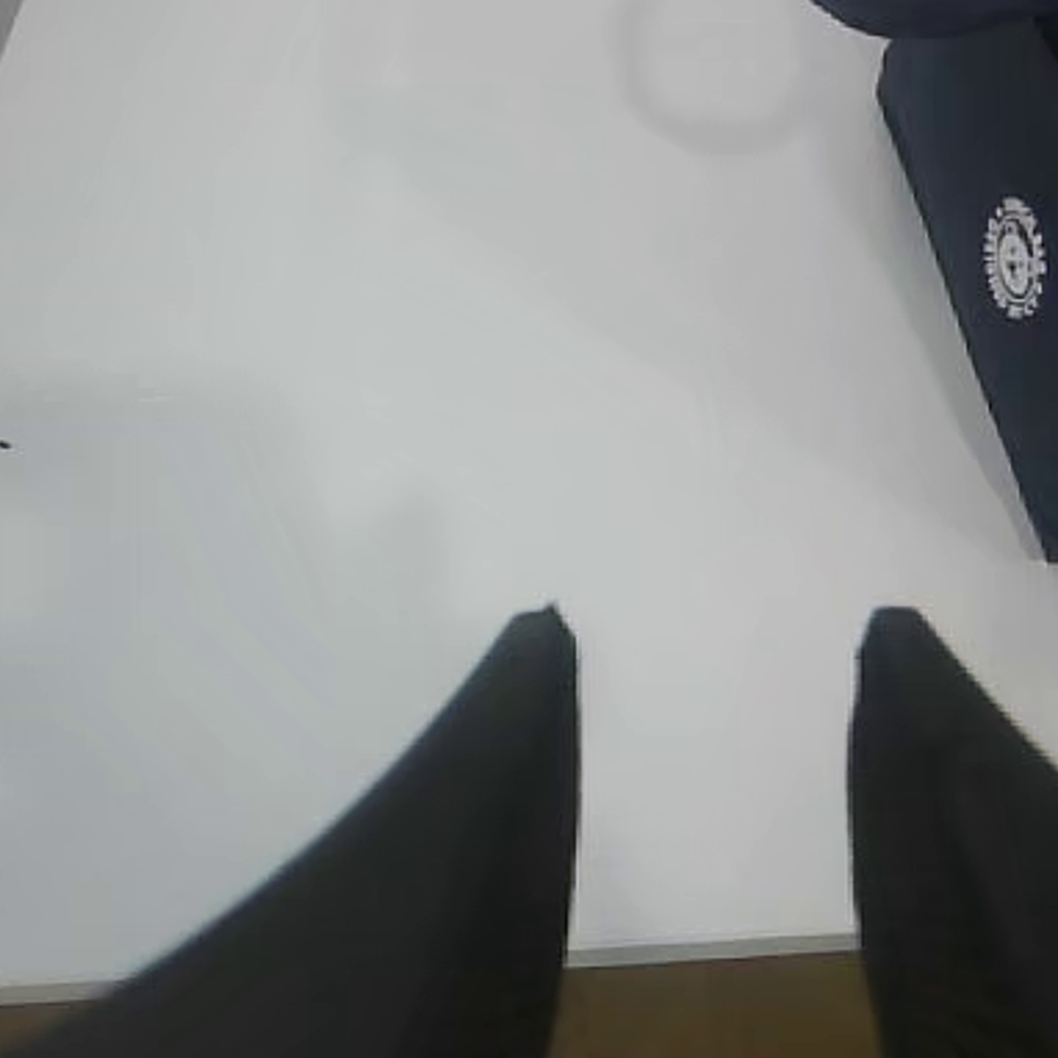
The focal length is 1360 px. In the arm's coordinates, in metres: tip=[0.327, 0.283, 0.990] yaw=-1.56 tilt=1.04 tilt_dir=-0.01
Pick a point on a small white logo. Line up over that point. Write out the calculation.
Small white logo: pixel (1012, 239)
Spot straight below the gripper: below the picture
Gap right in the picture ≈ 0.089 m
Gap up in the picture ≈ 0.207 m
Picture right, in the arm's axes = (cos(yaw), sin(yaw)) = (cos(-1.56), sin(-1.56)) = (0.011, -1.000)
Picture up, in the arm's axes = (-sin(yaw), cos(yaw)) = (1.000, 0.011)
Move = gap right * picture right + gap up * picture up = 0.089 * (0.011, -1.000) + 0.207 * (1.000, 0.011) = (0.208, -0.087) m
Goal = tip + move = (0.327, 0.283) + (0.208, -0.087) = (0.535, 0.196) m
Length of the move = sqrt(0.208^2 + (-0.087)^2) = 0.225 m
Lined up already (within 0.02 m)? 0.225 >= 0.02, so no
